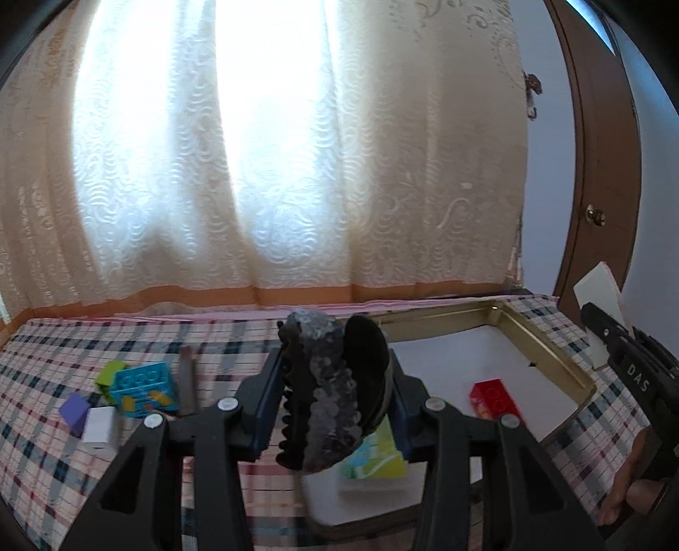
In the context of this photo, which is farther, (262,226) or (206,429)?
(262,226)

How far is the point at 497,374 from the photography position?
9.40 inches

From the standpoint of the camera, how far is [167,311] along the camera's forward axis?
368 mm

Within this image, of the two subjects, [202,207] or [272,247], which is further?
[272,247]

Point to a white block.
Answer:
(100, 426)

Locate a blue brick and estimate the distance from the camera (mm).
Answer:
(144,388), 177 mm

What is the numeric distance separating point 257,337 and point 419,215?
277mm

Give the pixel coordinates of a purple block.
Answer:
(74, 411)

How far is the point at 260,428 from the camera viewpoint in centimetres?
7.1

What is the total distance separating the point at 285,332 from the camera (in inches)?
4.29

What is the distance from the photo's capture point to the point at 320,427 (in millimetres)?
84

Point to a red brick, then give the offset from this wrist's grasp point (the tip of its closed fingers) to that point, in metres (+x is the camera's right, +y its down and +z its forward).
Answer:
[495,399], offset (0.148, 0.064, 0.056)

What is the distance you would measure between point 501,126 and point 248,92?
36.6 cm

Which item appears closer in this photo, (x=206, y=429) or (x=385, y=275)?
(x=206, y=429)

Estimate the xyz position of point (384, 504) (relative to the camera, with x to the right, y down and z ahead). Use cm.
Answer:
(3.7, 15.1, 13.3)

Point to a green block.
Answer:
[110, 373]

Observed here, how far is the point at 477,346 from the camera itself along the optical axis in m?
0.286

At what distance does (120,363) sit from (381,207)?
38.2cm

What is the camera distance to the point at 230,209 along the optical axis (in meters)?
0.303

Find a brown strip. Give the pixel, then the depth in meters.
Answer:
(187, 386), 0.208 meters

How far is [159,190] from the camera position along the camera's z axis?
29.2 centimetres

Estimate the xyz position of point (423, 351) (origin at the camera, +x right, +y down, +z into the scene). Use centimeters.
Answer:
(10.7, 7.2, 28.6)

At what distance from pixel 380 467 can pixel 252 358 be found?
194 millimetres
